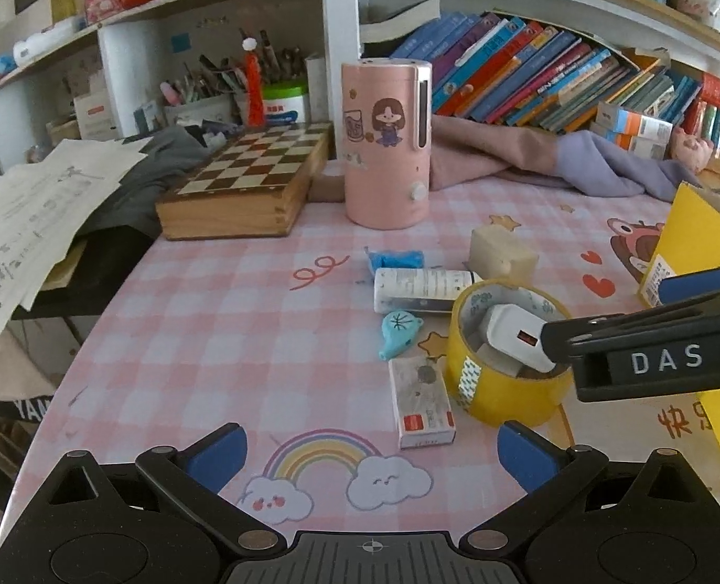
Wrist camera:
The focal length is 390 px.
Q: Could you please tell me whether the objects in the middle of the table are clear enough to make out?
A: Yes, they are reasonably clear, though the image is slightly soft.
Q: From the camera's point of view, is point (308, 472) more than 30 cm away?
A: no
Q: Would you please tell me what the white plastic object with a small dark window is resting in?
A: It is resting in the hole of the roll of yellow tape.
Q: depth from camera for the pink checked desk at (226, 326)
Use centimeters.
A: 28.8 cm
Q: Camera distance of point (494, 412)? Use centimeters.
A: 20.6 cm
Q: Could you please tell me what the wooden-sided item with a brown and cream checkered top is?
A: A chessboard box
